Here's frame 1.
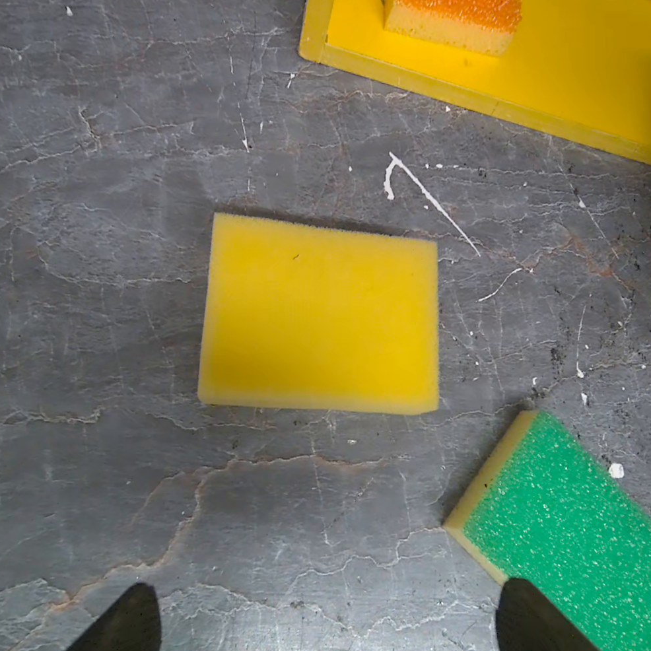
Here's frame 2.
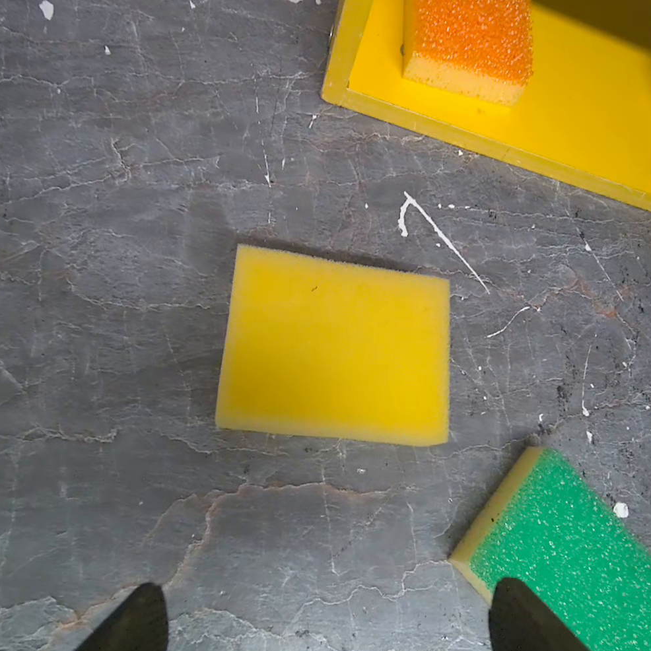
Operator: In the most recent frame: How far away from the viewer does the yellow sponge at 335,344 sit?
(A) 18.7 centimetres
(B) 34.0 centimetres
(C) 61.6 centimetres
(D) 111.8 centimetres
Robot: (A) 18.7 centimetres
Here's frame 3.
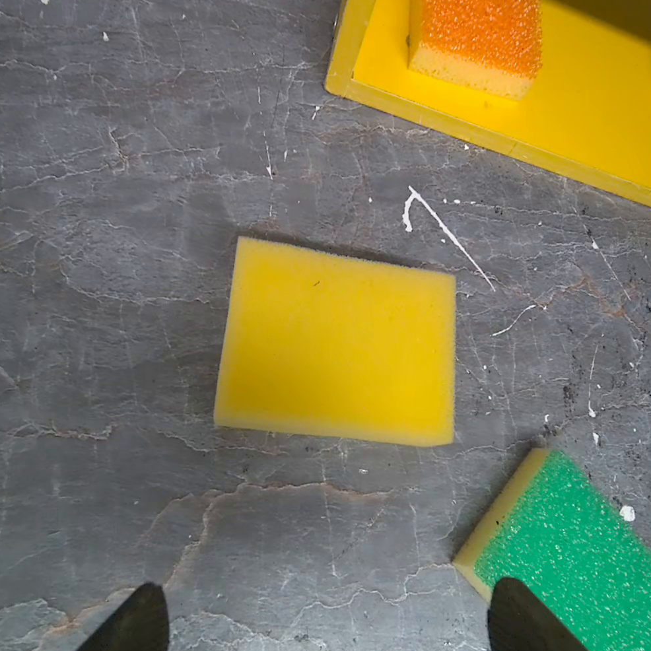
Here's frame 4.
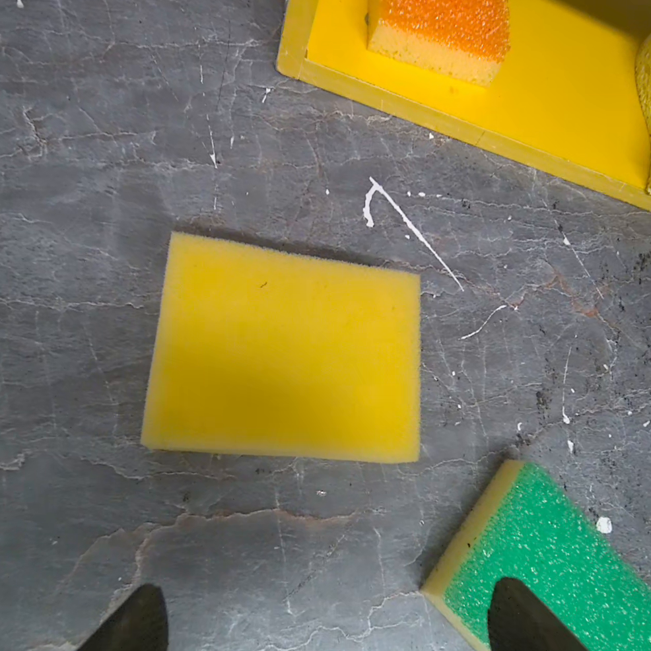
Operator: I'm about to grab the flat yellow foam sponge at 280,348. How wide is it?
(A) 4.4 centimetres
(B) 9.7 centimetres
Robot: (B) 9.7 centimetres
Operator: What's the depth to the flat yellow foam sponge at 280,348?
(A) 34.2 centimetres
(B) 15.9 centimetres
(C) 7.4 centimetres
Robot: (B) 15.9 centimetres
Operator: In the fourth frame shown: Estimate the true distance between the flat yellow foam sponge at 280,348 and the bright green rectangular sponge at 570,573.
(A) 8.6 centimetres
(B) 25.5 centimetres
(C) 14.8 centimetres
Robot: (C) 14.8 centimetres
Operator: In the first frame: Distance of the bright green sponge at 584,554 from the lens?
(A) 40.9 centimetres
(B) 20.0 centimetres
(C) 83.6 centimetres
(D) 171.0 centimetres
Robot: (B) 20.0 centimetres
